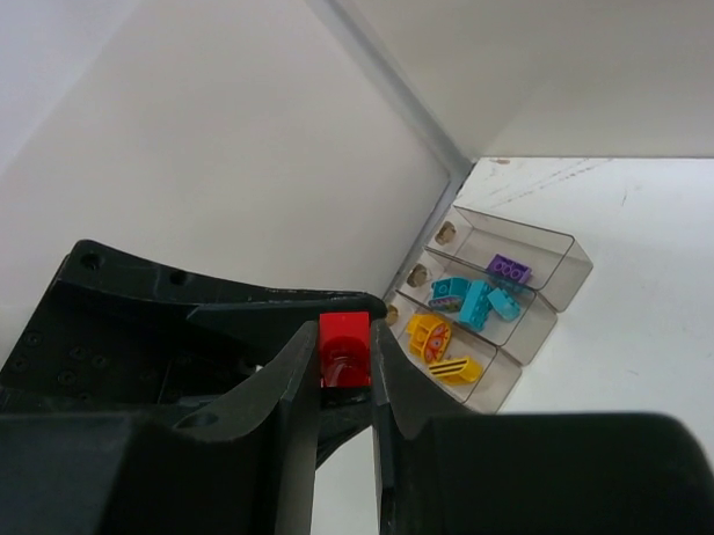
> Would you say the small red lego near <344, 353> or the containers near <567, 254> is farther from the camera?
containers
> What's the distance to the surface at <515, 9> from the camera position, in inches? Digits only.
19.5
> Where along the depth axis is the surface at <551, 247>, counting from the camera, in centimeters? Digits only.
59.2
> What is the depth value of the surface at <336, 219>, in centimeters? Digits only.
79.3
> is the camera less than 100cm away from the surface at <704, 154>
Yes.
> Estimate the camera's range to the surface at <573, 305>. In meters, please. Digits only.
0.542
